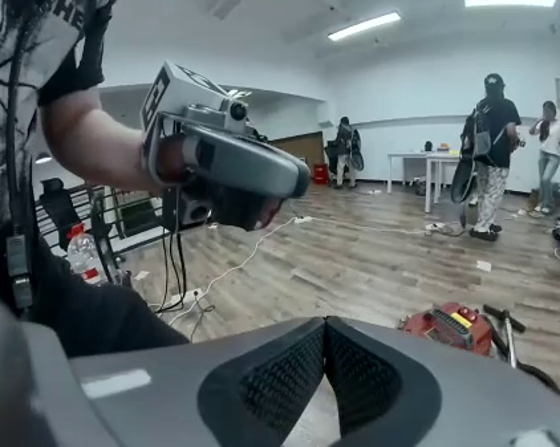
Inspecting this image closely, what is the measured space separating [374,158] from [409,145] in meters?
0.898

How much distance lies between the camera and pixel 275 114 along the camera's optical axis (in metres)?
5.860

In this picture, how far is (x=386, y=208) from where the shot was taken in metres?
2.495

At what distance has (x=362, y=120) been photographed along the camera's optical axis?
4.076 meters

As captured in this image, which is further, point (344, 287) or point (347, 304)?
point (344, 287)

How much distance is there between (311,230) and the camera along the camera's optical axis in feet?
7.264

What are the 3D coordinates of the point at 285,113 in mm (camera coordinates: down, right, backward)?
(-3259, 74, -5553)

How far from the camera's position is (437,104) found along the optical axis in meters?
2.714

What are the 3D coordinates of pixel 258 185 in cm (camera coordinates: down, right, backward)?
(-2.6, -1.5, -13.9)

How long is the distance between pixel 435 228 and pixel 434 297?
43.30 inches

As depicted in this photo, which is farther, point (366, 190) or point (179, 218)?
point (366, 190)

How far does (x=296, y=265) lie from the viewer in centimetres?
157.1

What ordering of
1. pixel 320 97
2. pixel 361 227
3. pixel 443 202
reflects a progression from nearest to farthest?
pixel 361 227 < pixel 443 202 < pixel 320 97

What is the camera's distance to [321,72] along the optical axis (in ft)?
13.791

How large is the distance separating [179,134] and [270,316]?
1113 millimetres

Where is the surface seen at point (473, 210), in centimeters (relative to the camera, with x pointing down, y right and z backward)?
(-17.5, 257.3, -191.4)

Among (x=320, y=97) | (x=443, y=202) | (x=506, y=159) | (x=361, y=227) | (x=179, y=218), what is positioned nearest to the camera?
(x=179, y=218)

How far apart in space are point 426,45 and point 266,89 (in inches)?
128.51

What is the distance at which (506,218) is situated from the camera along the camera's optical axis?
1.495 m

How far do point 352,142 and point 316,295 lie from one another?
3.741m

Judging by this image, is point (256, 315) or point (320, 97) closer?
point (256, 315)

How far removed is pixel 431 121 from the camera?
2.940 meters

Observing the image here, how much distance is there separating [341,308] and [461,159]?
1771mm
